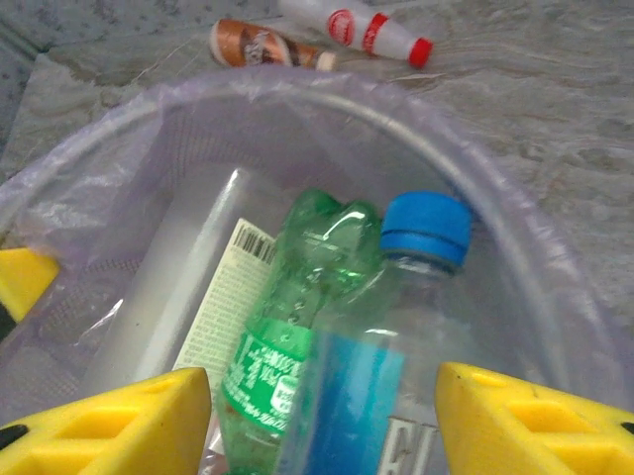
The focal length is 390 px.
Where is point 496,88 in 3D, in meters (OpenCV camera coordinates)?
(0.203, -0.170, 0.437)

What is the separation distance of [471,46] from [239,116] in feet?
1.325

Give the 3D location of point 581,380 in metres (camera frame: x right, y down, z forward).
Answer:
(0.072, 0.039, 0.105)

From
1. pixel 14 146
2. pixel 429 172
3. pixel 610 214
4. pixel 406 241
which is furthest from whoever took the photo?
pixel 14 146

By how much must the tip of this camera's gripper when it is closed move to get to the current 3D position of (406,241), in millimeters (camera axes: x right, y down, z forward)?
(26, -34, 26)

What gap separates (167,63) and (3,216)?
0.487m

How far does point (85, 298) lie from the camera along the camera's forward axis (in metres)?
0.201

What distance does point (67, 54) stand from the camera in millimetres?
659

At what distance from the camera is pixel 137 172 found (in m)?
0.185

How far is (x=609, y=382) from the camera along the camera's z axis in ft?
0.336

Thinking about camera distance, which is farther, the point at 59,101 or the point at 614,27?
the point at 59,101

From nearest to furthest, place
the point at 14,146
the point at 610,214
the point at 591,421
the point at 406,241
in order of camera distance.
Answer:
the point at 591,421
the point at 406,241
the point at 610,214
the point at 14,146

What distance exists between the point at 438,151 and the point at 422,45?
37.3 centimetres

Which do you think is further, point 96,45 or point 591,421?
point 96,45

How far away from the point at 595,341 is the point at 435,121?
84 mm

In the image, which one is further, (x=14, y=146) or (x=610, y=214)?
(x=14, y=146)

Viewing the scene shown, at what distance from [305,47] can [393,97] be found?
0.386m

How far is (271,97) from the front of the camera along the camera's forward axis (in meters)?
0.157

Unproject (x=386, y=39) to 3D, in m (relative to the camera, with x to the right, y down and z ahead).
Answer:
(0.081, -0.234, 0.452)

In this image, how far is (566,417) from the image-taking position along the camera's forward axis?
0.068 metres

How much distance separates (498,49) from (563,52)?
67mm

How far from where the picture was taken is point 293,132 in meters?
0.167

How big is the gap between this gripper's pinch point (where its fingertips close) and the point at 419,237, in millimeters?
53

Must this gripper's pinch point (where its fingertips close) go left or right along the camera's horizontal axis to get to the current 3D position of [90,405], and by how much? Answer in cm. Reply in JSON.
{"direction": "left", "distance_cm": 4.4}

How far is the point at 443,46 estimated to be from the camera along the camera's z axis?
0.470 metres

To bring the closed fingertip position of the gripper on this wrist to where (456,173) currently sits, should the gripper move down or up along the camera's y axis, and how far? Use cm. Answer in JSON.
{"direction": "up", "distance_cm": 5.7}

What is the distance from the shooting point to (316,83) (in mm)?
150
